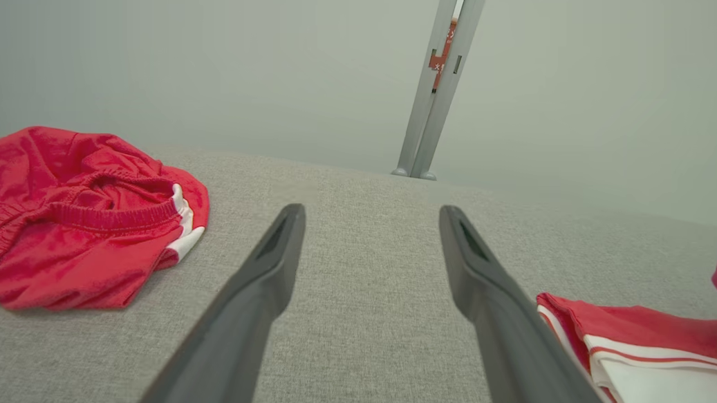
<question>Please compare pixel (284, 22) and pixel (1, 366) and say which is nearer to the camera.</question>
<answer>Pixel (1, 366).</answer>
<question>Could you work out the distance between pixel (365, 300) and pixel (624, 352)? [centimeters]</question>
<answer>About 18.2 centimetres.</answer>
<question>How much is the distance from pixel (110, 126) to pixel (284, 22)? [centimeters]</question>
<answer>About 42.0 centimetres.</answer>
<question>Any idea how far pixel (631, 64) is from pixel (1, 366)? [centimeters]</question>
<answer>About 97.5 centimetres.</answer>
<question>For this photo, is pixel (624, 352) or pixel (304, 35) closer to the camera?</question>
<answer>Pixel (624, 352).</answer>
